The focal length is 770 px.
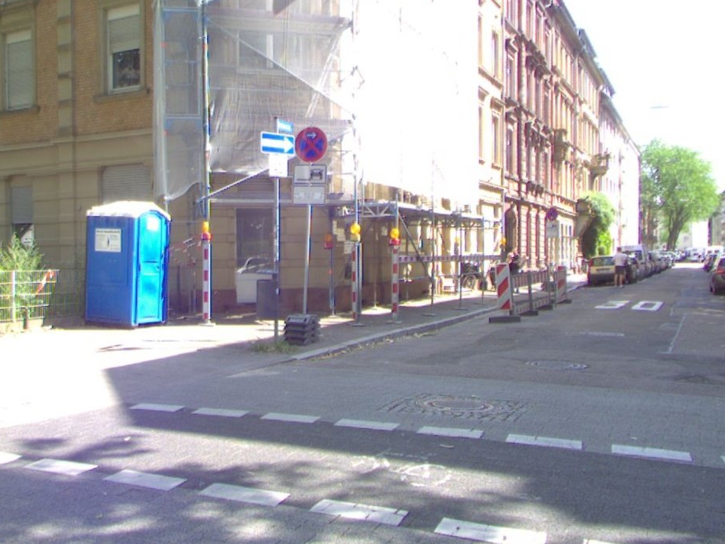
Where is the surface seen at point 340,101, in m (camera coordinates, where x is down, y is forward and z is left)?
(-3.39, 16.14, 0.48)

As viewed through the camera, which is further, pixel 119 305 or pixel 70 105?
pixel 70 105

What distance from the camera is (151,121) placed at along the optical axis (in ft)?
57.4

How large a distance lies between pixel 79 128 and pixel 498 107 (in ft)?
71.9

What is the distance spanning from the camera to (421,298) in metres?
25.0

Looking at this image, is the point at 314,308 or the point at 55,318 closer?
the point at 55,318

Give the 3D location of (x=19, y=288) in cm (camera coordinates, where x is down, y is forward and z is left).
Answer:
(27, 1267, 593)

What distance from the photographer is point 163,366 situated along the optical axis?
983cm

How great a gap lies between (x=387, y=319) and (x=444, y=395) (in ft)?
31.3

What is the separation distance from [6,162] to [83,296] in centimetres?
575

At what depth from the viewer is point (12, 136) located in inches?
762

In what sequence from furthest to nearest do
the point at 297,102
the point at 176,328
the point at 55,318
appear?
1. the point at 297,102
2. the point at 176,328
3. the point at 55,318

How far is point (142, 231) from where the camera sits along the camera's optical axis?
13.7m

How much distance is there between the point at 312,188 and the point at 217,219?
5.15 meters

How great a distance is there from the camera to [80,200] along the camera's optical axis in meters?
18.3

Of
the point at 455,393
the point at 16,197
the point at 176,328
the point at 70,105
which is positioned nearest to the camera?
the point at 455,393

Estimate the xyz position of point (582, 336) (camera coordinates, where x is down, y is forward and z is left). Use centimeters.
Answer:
(116, 1554, -404)

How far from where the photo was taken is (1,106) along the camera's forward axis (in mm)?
19471

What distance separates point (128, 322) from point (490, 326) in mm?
8204

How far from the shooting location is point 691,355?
12919mm

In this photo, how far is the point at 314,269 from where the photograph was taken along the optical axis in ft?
60.5

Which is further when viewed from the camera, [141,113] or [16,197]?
[16,197]

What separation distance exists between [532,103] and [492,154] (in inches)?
346
